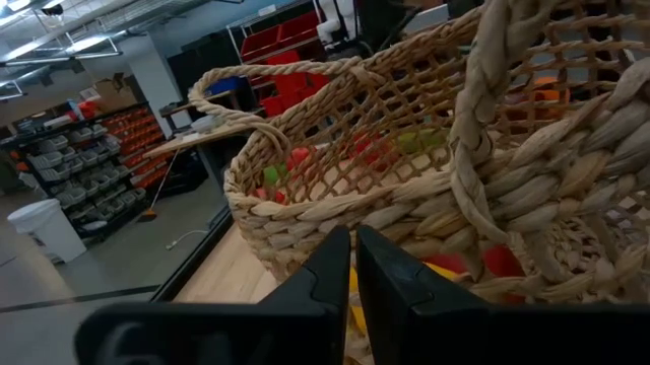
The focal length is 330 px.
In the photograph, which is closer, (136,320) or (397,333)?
(136,320)

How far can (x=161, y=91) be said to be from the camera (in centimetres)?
473.9

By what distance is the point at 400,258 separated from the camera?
0.080 metres

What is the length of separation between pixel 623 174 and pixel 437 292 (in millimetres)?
76

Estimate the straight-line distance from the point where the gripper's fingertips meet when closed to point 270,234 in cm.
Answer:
4.4

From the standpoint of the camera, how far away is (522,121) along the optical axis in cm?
25.2

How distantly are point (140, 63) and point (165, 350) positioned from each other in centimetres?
567.3

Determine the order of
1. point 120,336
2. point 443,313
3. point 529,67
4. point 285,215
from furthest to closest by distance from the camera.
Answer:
1. point 529,67
2. point 285,215
3. point 443,313
4. point 120,336

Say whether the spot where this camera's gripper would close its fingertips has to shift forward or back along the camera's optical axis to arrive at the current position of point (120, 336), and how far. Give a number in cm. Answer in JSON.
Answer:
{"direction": "back", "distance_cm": 7.6}

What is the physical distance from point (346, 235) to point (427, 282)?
0.033 metres

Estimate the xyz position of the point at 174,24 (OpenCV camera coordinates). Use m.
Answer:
(-2.170, -2.268, 4.607)

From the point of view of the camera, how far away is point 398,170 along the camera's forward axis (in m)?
0.309

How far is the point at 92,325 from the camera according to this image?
0.107 feet

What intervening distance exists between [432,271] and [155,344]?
5.6 centimetres

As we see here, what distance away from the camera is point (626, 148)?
9.0 cm

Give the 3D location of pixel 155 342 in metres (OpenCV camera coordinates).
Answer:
(-0.018, 0.016, 0.034)

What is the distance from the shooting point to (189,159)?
4.065 m

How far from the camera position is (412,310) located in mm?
59

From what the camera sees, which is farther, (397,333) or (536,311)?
(397,333)

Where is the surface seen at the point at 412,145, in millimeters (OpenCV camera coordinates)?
(79, -37, 305)

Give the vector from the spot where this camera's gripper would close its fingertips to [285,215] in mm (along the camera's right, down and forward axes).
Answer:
(-26, -7, 18)

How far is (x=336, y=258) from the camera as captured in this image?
0.079m

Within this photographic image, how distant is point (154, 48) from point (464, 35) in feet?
17.879

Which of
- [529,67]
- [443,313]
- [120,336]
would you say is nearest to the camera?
[120,336]

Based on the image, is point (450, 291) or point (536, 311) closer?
point (536, 311)

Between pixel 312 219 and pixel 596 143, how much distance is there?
0.090 m

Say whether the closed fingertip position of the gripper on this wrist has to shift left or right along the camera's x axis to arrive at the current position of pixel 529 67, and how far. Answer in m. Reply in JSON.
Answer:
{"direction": "right", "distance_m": 0.134}
